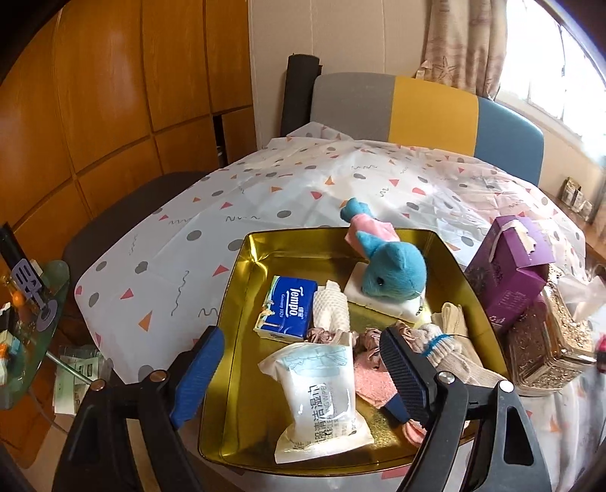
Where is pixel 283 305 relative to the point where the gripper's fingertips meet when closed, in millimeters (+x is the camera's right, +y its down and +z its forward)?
(-18, 9, 115)

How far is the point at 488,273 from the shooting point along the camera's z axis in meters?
0.21

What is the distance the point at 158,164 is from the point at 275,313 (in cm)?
95.9

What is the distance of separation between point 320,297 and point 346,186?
12.68 inches

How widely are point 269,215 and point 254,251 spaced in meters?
0.14

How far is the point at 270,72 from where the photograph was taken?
1057mm

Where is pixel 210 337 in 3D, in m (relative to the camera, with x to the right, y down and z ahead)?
(-0.041, 0.033, 0.096)

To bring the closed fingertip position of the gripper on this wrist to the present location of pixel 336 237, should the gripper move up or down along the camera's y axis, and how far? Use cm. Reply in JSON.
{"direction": "up", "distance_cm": 7.2}

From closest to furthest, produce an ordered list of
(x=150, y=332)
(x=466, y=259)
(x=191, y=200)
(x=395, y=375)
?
1. (x=395, y=375)
2. (x=150, y=332)
3. (x=466, y=259)
4. (x=191, y=200)

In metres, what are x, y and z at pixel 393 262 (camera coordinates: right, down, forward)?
(0.087, -0.002, 0.208)

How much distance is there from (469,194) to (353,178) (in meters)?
0.42

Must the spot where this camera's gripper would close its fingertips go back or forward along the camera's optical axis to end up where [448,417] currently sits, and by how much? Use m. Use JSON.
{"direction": "back", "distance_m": 0.083}

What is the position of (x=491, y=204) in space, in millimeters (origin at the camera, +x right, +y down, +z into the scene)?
(565, -176, 498)

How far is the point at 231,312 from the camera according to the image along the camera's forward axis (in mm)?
241

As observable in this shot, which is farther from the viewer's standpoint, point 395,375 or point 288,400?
point 288,400

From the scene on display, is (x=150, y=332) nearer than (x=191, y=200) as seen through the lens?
Yes

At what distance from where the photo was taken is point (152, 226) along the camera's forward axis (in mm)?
453

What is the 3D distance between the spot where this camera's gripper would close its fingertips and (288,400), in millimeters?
66

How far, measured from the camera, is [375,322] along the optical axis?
0.25m

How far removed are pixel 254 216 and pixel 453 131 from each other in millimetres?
882

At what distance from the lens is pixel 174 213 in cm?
49.1

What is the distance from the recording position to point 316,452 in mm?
144

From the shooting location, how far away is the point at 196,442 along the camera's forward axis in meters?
0.16

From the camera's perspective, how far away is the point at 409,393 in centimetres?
7.1

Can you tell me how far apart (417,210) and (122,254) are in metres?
0.64

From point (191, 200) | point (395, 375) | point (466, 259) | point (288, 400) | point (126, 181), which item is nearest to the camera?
point (395, 375)

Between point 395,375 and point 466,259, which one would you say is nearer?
point 395,375
